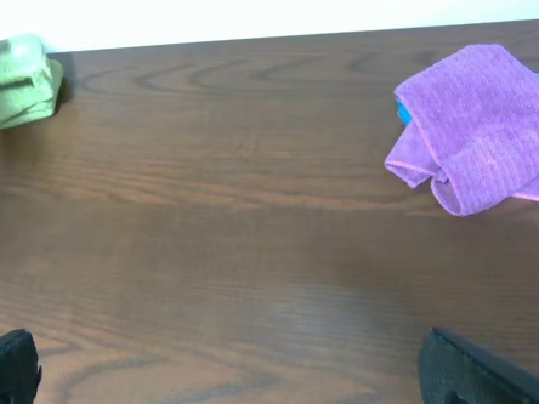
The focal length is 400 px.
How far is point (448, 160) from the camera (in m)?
0.392
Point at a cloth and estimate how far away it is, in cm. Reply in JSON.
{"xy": [501, 141], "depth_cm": 38.3}
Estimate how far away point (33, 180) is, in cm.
54.4
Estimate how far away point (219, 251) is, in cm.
41.9
